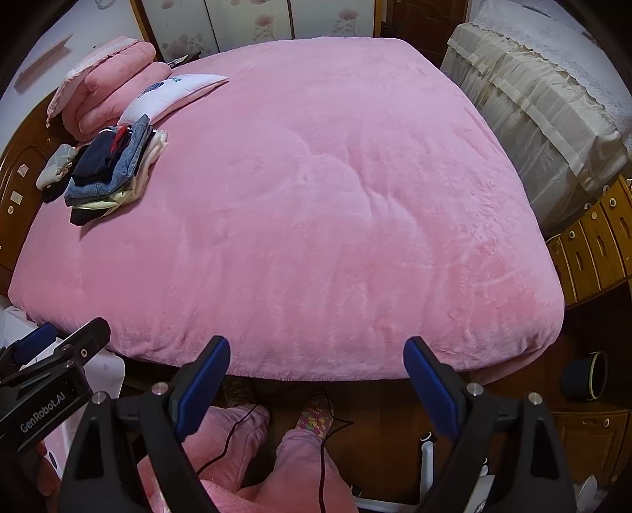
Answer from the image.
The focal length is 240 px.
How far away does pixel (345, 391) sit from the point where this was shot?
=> Close to 77.0 cm.
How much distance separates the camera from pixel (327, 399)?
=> The depth is 73.2 cm.
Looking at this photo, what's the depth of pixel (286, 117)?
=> The camera is 54.6 cm from pixel (286, 117).
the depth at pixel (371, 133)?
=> Estimated at 49.2 cm.
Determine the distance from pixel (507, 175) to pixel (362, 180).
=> Around 39.3 cm.
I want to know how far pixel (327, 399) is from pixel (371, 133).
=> Estimated: 79.8 cm.
